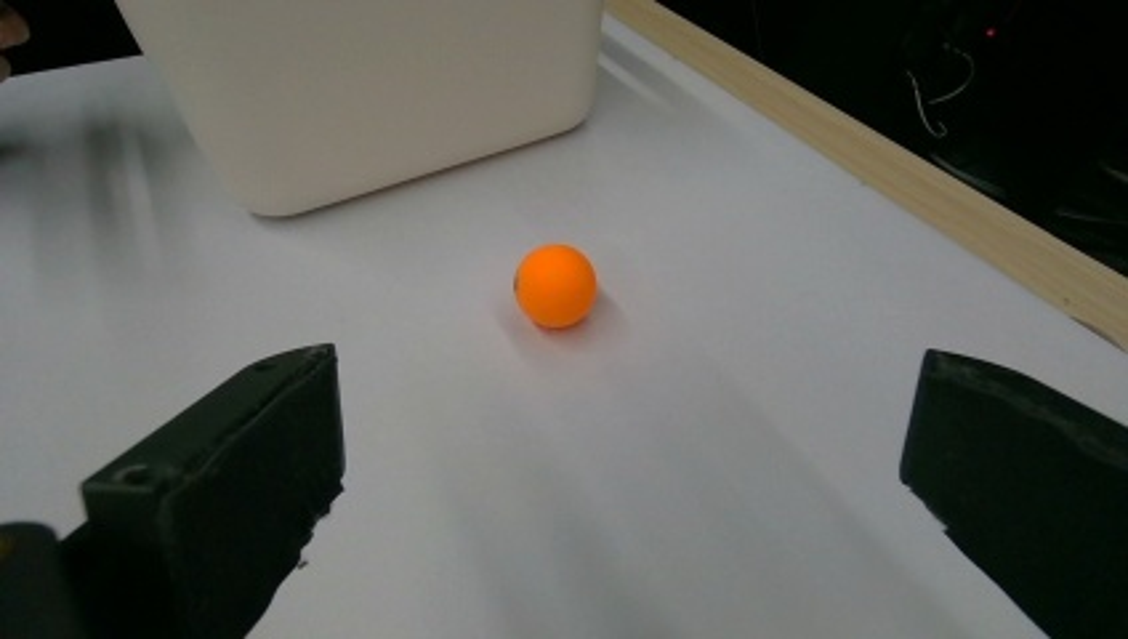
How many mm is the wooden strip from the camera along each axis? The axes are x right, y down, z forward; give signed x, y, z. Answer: 254, -90, 392
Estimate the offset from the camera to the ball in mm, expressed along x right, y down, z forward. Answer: -3, -16, 266
